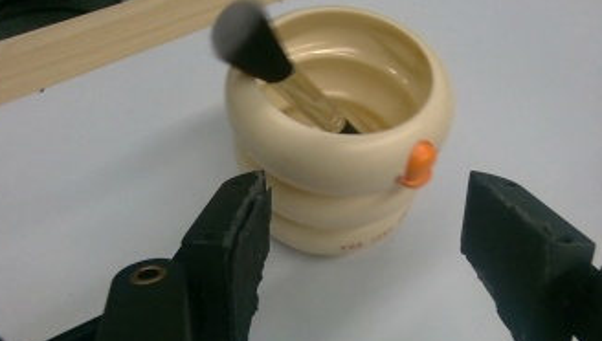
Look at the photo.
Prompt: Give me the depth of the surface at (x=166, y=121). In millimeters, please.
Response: 279mm.

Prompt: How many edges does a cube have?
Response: Twelve edges

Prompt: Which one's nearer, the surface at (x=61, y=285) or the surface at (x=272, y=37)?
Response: The surface at (x=272, y=37).

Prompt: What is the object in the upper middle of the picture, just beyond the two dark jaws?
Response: It is a cream-coloured, ringed cup-like container with a small orange piece on its side.

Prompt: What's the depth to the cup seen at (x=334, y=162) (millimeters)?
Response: 151mm.

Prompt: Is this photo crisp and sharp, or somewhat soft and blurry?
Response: It is somewhat soft and blurry.

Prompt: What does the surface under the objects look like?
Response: It is a plain, smooth, pale whitish-grey surface.

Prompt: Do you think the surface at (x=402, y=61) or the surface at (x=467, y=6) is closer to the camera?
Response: The surface at (x=402, y=61).

